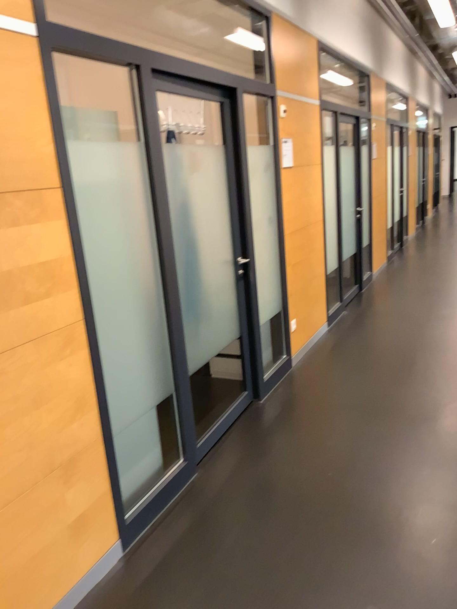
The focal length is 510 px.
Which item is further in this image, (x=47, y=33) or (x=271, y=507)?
(x=271, y=507)

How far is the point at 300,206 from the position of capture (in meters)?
4.29

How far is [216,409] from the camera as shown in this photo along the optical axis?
3.48m

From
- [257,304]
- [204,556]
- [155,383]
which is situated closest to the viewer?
[204,556]

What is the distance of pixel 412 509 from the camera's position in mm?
2316

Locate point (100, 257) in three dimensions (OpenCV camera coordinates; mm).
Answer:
(-548, -176, 2176)

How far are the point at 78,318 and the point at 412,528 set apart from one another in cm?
168

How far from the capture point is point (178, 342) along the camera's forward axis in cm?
257

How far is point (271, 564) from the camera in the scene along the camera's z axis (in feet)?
6.83

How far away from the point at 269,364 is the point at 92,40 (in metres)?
2.52

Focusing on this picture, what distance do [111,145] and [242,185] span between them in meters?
1.25

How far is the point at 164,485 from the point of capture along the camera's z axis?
2.57 metres

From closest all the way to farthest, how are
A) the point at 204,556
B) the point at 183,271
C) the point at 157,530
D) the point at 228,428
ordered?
the point at 204,556, the point at 157,530, the point at 183,271, the point at 228,428

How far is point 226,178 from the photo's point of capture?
3.16m

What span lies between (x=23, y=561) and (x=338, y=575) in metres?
1.18

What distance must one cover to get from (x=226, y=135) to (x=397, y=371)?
2.16 meters

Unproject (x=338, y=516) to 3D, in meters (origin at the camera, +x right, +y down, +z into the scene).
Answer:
(0.51, 1.00, 2.32)

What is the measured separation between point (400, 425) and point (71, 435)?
6.50 ft

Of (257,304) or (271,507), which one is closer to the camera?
(271,507)

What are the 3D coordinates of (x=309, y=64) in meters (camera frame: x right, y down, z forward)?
(0.72, -2.04, 4.42)

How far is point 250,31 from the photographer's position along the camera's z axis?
163 inches

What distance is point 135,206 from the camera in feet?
7.71

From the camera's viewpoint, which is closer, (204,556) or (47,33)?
(47,33)
